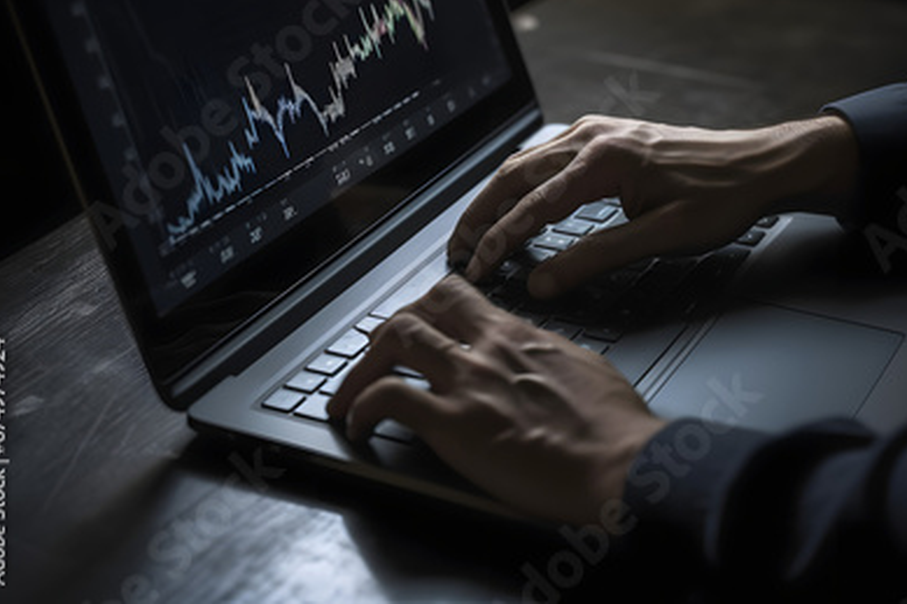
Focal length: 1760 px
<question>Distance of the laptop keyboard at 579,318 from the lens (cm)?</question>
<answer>84.7</answer>
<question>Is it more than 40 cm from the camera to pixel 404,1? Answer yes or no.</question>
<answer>yes</answer>
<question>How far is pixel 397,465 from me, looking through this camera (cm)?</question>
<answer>75.2</answer>
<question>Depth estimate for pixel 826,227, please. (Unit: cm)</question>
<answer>91.5</answer>
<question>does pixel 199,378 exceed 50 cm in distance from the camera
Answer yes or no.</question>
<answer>yes</answer>
